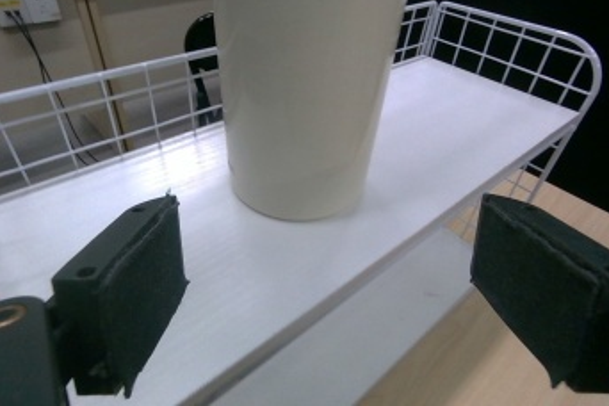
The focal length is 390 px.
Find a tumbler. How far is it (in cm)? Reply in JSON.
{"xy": [310, 86], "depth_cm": 15.3}
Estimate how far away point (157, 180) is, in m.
0.22
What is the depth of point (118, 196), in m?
0.21
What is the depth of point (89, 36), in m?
1.41
